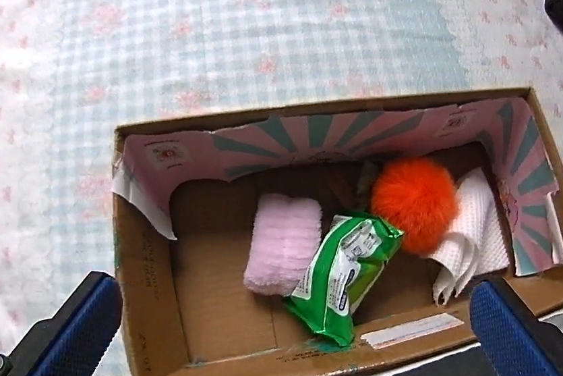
Prompt: I'd like to know the width of the orange fluffy pompom.
Options: 2.6 in | 3.9 in | 5.7 in
Response: 2.6 in

